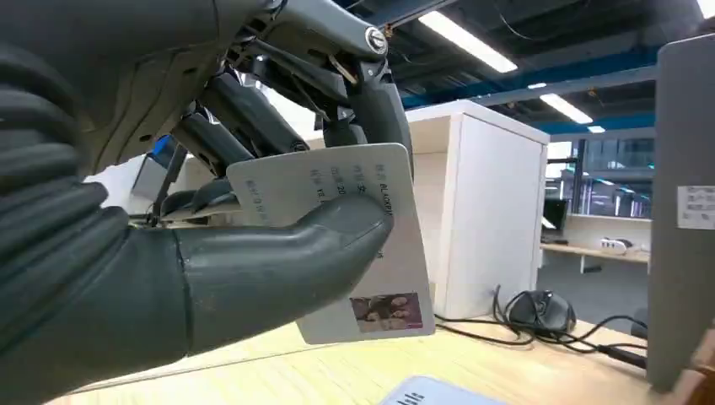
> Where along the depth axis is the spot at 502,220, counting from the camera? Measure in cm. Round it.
roughly 41 centimeters
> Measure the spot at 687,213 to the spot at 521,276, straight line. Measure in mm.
roughly 228 millimeters
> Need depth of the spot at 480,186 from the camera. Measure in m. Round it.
roughly 0.39 meters
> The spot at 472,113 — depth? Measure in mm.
roughly 380 millimeters
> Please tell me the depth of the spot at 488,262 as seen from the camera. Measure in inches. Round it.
roughly 16 inches
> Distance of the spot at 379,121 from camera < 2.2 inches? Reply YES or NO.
NO
